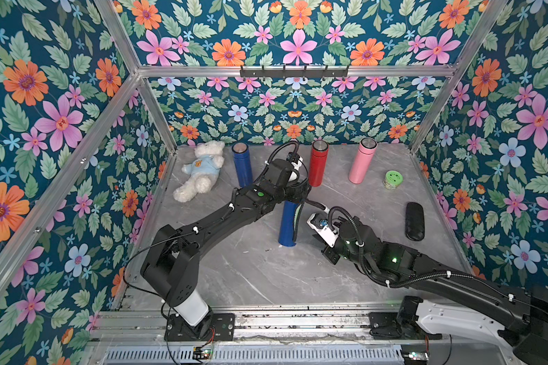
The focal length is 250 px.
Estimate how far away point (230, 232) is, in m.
0.547
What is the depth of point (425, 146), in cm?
118.9
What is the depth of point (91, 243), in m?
0.768
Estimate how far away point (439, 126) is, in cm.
108.7
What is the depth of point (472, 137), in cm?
90.2
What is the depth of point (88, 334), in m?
0.743
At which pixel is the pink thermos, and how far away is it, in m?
(367, 146), 0.933 m
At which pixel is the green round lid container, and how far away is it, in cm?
(393, 178), 104.5 cm
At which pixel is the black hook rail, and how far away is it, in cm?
(262, 73), 93.6 cm
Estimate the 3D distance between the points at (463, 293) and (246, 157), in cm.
71.4
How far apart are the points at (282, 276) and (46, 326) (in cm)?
62.2
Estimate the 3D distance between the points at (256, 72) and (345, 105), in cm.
41.2
